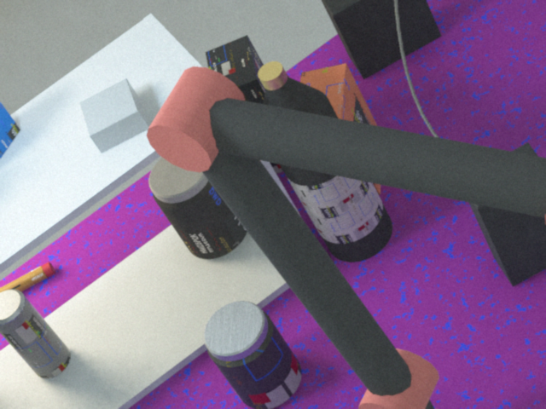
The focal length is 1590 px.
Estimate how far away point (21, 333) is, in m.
1.975
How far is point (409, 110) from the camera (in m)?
2.127
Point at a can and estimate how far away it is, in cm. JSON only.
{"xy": [31, 336], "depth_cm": 198.5}
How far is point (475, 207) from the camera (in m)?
1.784
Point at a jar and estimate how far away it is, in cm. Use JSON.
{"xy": [252, 354], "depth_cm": 182.6}
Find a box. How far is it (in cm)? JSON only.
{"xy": [113, 116], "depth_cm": 179.6}
